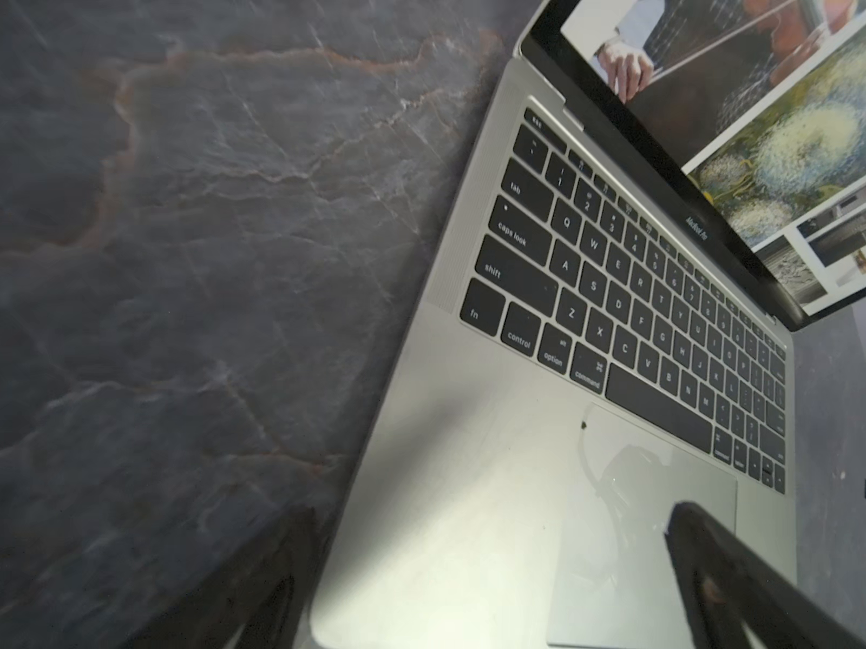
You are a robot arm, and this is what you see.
(1) The laptop seen at 680,208 on the left side of the tool?
Solution: No.
(2) Relative to the claw's center line in the wrist camera, how far up or down is the laptop seen at 680,208?
Solution: Up 1.8in.
(3) What's the approach distance from the fingertips to the laptop seen at 680,208?
Solution: Roughly 6.4in.
